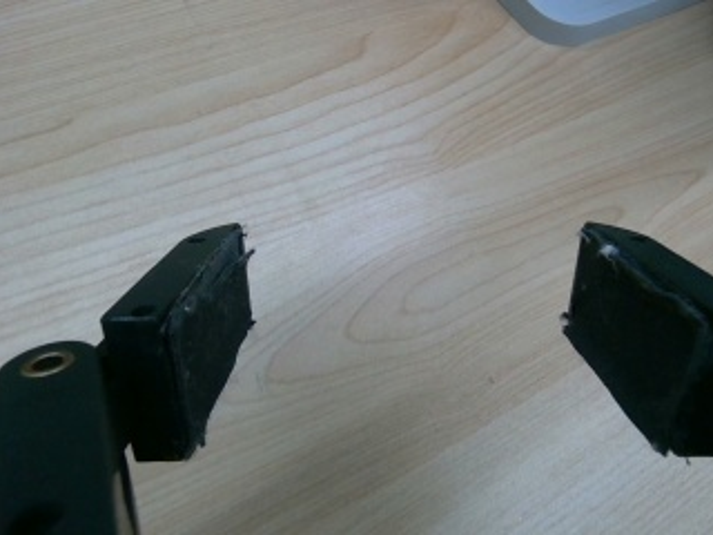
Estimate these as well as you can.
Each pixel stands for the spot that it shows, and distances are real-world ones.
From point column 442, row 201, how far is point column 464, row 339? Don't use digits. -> six centimetres
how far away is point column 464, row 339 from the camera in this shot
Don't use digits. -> seventeen centimetres
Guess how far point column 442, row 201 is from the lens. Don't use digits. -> nineteen centimetres
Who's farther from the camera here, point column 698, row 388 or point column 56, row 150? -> point column 56, row 150
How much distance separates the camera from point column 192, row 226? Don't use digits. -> eighteen centimetres
